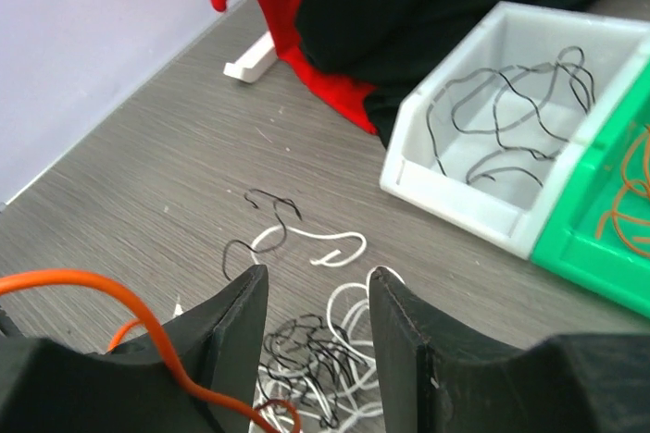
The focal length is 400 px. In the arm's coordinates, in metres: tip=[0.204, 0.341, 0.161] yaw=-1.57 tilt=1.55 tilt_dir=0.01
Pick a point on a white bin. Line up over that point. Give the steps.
White bin: at (499, 207)
Spot straight below the gripper: (378, 388)
Error right in the picture ≈ 0.096 m
Error up in the picture ≈ 0.093 m
Picture right, in the arm's axes = (cos(yaw), sin(yaw)) = (cos(-1.57), sin(-1.57)) = (0.001, -1.000)
Picture up, in the arm's axes = (-sin(yaw), cos(yaw)) = (1.000, 0.001)
Move = error right × picture right + error up × picture up = 0.096 × (0.001, -1.000) + 0.093 × (1.000, 0.001) = (0.093, -0.096) m
Target = tip + move = (0.204, 0.341) + (0.093, -0.096) = (0.297, 0.245) m
Length of the move = √(0.093² + (-0.096)²) = 0.134 m
Lined up to begin with (within 0.02 m)? 0.134 ≥ 0.02, so no
